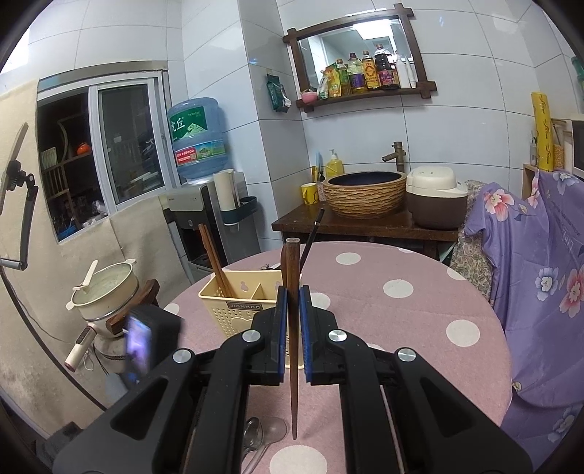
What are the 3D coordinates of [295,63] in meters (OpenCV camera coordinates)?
(0.015, -1.013, 1.042)

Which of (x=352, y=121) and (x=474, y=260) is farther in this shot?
(x=352, y=121)

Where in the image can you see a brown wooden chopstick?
[293, 328]

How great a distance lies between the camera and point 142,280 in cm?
95.0

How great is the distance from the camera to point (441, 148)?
89.2 cm

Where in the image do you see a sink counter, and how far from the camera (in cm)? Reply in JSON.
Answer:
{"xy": [365, 224], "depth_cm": 82.8}

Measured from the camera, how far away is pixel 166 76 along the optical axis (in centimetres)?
90.7

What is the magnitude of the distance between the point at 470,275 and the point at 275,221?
0.872 m

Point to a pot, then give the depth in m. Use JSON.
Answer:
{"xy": [110, 292], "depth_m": 0.498}

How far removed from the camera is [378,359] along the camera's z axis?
0.066 meters

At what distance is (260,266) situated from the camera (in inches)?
26.28

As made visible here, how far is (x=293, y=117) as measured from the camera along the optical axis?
1.143 meters

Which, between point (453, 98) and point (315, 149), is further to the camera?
point (315, 149)

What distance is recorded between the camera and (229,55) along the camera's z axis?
2.697 feet

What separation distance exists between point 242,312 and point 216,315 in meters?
0.052

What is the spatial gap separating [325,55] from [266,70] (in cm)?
37.6

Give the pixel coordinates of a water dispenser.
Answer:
(204, 204)

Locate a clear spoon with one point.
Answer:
(277, 429)

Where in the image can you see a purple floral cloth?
(540, 277)

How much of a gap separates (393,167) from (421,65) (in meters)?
0.593

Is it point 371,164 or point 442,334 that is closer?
point 442,334

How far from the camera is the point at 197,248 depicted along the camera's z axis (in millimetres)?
1143

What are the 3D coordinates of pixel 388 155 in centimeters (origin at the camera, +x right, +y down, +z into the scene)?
(45.5, -38.0, 95.1)
